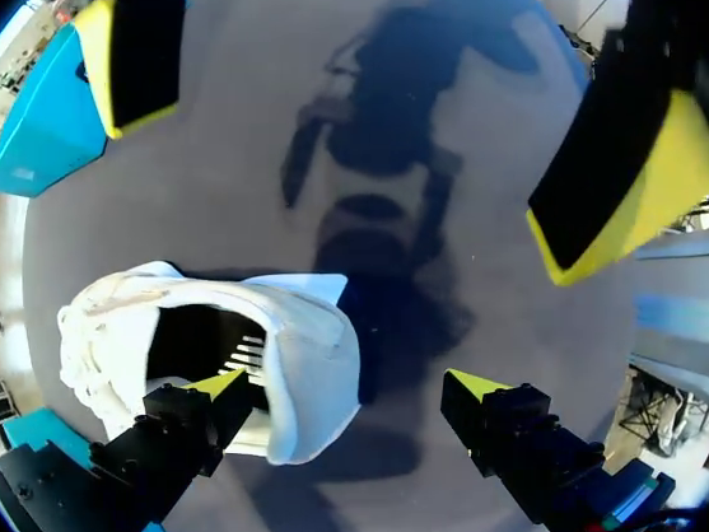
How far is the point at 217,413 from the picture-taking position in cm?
6.8

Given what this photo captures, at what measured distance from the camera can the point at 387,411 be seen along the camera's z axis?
0.602 ft

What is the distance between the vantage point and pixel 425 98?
19.3 cm

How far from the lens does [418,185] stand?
190 millimetres

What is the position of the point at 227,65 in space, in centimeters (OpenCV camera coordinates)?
(-13.0, -21.0, 19.8)

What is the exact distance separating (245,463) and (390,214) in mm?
251

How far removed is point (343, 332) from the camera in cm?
11.0

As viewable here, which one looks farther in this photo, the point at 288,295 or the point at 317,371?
the point at 288,295

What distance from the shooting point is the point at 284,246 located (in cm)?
19.0

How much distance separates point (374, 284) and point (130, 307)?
0.151m

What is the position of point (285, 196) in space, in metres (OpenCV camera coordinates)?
(-0.051, -0.052, 0.191)

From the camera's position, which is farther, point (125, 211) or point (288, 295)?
point (125, 211)

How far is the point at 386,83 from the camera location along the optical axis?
194 mm

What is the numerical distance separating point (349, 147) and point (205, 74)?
0.624 ft

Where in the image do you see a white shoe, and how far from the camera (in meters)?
(306, 357), 0.086 meters

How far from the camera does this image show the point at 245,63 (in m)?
0.198

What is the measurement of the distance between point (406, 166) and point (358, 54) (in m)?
0.130

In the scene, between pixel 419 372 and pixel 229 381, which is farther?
pixel 419 372
